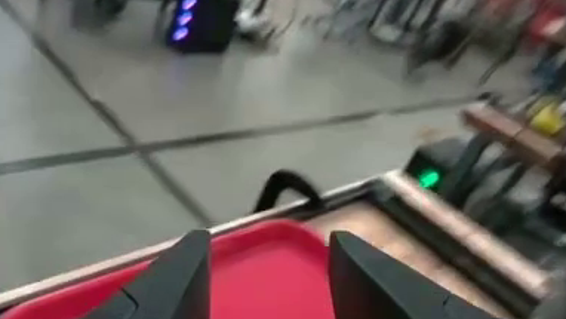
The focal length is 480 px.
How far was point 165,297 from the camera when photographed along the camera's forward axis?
0.071 metres

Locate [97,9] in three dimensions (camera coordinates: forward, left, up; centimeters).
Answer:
(300.1, 120.0, 96.5)

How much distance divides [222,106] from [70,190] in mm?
1134

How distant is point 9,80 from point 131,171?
0.825 m

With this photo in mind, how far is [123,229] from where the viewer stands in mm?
1648

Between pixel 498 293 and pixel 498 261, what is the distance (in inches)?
1.69

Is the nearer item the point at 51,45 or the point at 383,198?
the point at 383,198

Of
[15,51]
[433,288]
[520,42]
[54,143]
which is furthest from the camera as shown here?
[520,42]

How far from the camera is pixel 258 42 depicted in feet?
12.395

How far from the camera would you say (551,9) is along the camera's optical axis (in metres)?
3.931

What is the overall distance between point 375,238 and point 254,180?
4.975 feet

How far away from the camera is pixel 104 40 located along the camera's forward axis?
9.433ft

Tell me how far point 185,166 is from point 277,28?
2403mm

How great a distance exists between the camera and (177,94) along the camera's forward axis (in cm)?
260.8

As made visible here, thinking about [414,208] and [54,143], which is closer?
[414,208]

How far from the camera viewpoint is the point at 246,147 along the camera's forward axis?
7.895ft

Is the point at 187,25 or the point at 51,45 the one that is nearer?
the point at 51,45

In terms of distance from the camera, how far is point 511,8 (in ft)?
13.386

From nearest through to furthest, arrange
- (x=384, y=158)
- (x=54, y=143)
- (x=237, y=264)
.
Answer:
(x=237, y=264) < (x=54, y=143) < (x=384, y=158)

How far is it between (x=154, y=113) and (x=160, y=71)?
1.669ft

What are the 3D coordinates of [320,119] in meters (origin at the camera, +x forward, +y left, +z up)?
(2.958, -0.219, 0.241)

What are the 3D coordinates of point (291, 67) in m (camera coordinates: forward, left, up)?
(3.561, -0.048, 0.671)

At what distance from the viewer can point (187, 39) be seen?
10.324ft
